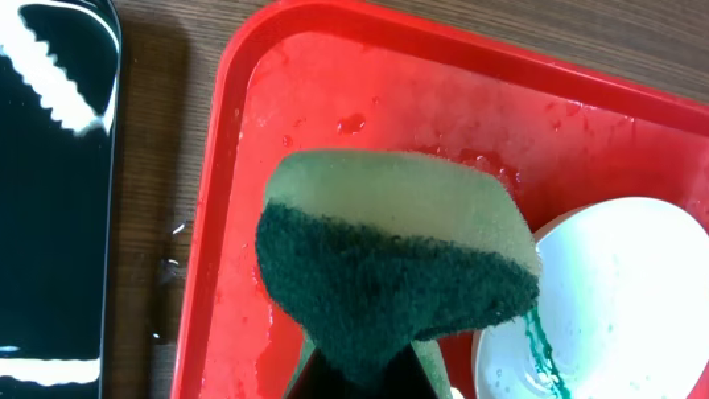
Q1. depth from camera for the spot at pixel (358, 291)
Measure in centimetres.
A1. 7 cm

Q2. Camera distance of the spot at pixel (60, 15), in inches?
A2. 7 in

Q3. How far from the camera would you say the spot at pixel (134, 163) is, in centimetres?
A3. 20 cm

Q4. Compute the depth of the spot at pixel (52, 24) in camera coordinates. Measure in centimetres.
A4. 18 cm

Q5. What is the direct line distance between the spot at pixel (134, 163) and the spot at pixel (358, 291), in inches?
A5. 7 in

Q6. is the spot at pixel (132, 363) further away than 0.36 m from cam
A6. no

